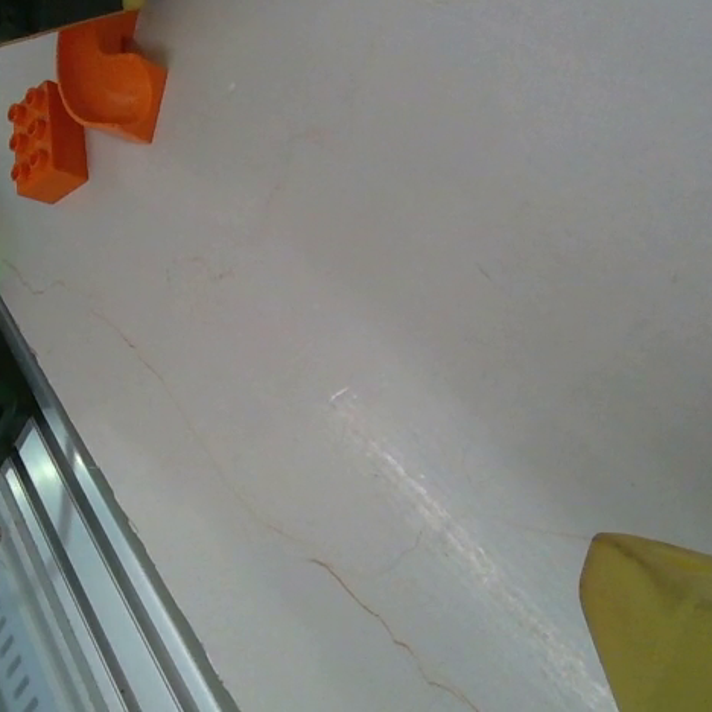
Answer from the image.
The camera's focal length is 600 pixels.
### Would the orange studded lego located at (46, 140) be on the left or right hand side of a person looking over the camera's shoulder?
left

### Which side of the gripper, right or left, faces toward the orange curved lego located at (110, 75) in the camera image?
left

### Would lifting the orange curved lego located at (110, 75) straight up in the picture leave it on the left side of the image?
yes

